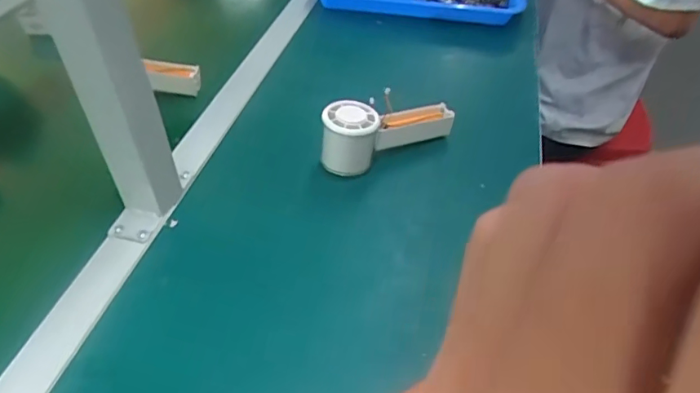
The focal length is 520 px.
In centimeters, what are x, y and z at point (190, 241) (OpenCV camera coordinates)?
(-14.8, 4.2, 47.9)

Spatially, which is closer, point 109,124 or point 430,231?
point 109,124

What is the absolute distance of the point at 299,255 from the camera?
0.480 metres

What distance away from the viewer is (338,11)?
2.573 ft

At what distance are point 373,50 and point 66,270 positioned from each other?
1.950ft

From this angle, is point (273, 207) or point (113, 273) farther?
point (273, 207)

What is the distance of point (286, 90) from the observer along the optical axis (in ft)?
2.142

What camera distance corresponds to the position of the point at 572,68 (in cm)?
87.5

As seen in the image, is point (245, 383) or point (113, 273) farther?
point (113, 273)

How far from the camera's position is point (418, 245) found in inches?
18.72

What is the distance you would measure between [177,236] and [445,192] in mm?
264

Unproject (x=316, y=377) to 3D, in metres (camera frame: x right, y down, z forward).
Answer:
(-0.026, 0.142, 0.405)

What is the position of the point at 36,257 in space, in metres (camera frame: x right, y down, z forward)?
(-0.490, 0.095, 0.807)

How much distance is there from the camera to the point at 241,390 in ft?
1.294

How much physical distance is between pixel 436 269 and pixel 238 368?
187mm

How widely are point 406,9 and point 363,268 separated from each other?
0.450 m

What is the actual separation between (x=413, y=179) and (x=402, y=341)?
0.585 feet

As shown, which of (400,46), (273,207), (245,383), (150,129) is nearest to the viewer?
(245,383)

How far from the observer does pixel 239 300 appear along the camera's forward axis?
0.449 meters

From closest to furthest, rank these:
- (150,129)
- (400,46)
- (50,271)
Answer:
1. (150,129)
2. (400,46)
3. (50,271)

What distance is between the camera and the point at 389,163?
0.548 metres

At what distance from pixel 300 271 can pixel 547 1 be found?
689 mm

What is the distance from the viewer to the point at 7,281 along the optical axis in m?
0.780
